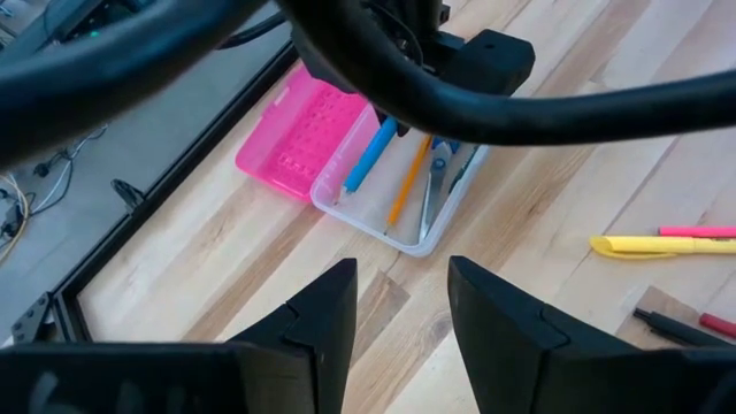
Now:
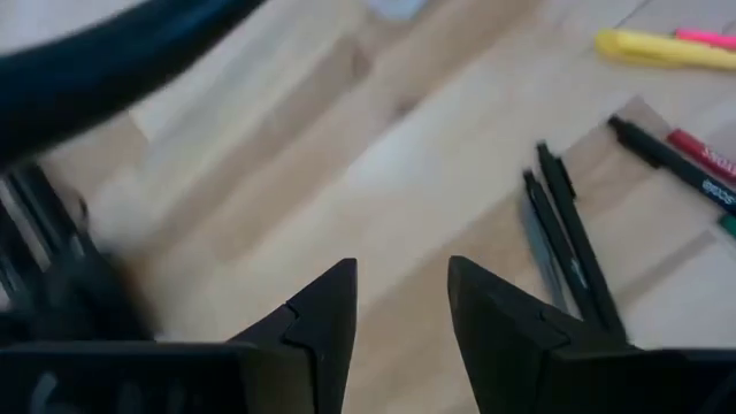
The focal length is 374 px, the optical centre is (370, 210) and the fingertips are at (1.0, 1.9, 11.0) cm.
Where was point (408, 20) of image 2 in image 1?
[430, 252]
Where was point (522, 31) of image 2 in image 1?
[525, 248]
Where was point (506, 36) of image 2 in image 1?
[513, 254]
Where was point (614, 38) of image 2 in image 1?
[607, 243]
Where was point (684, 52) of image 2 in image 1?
[674, 246]
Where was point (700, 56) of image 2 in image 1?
[690, 247]
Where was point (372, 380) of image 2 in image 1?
out of view
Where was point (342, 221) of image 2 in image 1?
out of view
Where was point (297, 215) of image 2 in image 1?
out of view
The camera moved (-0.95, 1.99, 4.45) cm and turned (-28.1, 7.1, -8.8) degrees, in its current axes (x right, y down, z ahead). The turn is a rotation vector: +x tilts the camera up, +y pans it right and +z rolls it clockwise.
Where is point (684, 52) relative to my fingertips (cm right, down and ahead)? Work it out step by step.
Match in image 1: (674, 246)
Lens distortion: small
Without the rotation = (674, 246) rotated by (28.1, -7.1, 8.8) degrees = (620, 103)
Disparity in x = 620 - 684 = -64 px
Pixels from centre = 620 - 370 = 250 px
Depth = (focal length * move right - pixels from centre * move ahead) / disparity = (374 * (-0.95) - 250 * 4.45) / (-64) = (-355.3 - 1112.5) / (-64) = -1467.8 / (-64) = 22.9 cm
Right of the camera ≈ 19.5 cm
Down from the camera ≈ -9.8 cm
Offset = (right, down, depth) - fingertips = (19.5, -9.8, 22.9) - (1.0, 1.9, 11.0) = (18.5, -11.7, 11.9) cm
Between the fingers? no
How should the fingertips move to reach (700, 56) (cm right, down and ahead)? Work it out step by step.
Match in image 1: (690, 247)
Lens distortion: small
Without the rotation = (690, 247) rotated by (28.1, -7.1, 8.8) degrees = (633, 107)
Disparity in x = 633 - 700 = -67 px
Pixels from centre = 633 - 370 = 263 px
Depth = (focal length * move right - pixels from centre * move ahead) / disparity = (374 * (-0.95) - 263 * 4.45) / (-67) = (-355.3 - 1170.35) / (-67) = -1525.65 / (-67) = 22.8 cm
Right of the camera ≈ 20.4 cm
Down from the camera ≈ -9.4 cm
Offset = (right, down, depth) - fingertips = (20.4, -9.4, 22.8) - (1.0, 1.9, 11.0) = (19.4, -11.3, 11.8) cm
Between the fingers? no
